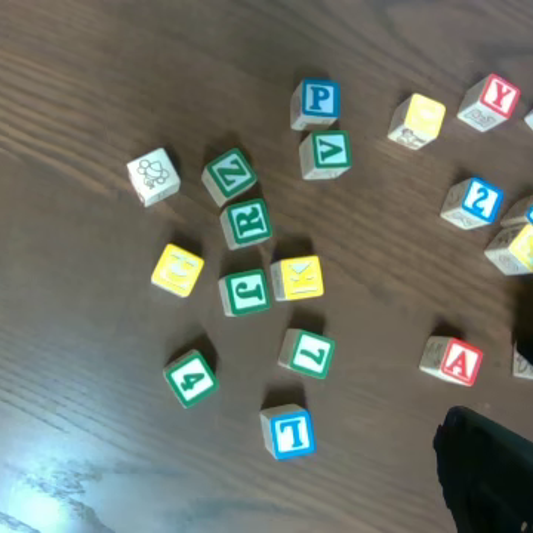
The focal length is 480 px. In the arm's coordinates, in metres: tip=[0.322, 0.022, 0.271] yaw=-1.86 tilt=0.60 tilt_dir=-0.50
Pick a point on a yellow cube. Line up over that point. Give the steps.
Yellow cube: at (179, 265)
Going straight down, the gripper lands at: (149, 356)
Error right in the image ≈ 0.020 m
Error up in the image ≈ 0.066 m
Image right, in the arm's axes = (cos(yaw), sin(yaw)) = (cos(-1.86), sin(-1.86)) = (-0.285, -0.958)
Image up, in the arm's axes = (-sin(yaw), cos(yaw)) = (0.958, -0.285)
Move = error right · image right + error up · image up = 0.020 · (-0.285, -0.958) + 0.066 · (0.958, -0.285) = (0.058, -0.038) m
New position = tip + move = (0.322, 0.022) + (0.058, -0.038) = (0.380, -0.016) m
Distance to move = √(0.058² + (-0.038)²) = 0.069 m
Lined up before the move (within 0.02 m)? 0.069 ≥ 0.02, so no
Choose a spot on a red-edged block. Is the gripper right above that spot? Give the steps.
Red-edged block: at (450, 361)
Going straight down, the gripper lands at: (149, 356)
Error right in the image ≈ 0.230 m
Error up in the image ≈ -0.004 m
Image right, in the arm's axes = (cos(yaw), sin(yaw)) = (cos(-1.86), sin(-1.86)) = (-0.285, -0.958)
Image up, in the arm's axes = (-sin(yaw), cos(yaw)) = (0.958, -0.285)
Move = error right · image right + error up · image up = 0.230 · (-0.285, -0.958) + (-0.004) · (0.958, -0.285) = (-0.069, -0.219) m
New position = tip + move = (0.322, 0.022) + (-0.069, -0.219) = (0.253, -0.197) m
Distance to move = √((-0.069)² + (-0.219)²) = 0.230 m
Lined up (within 0.02 m)? 0.230 ≥ 0.02, so no
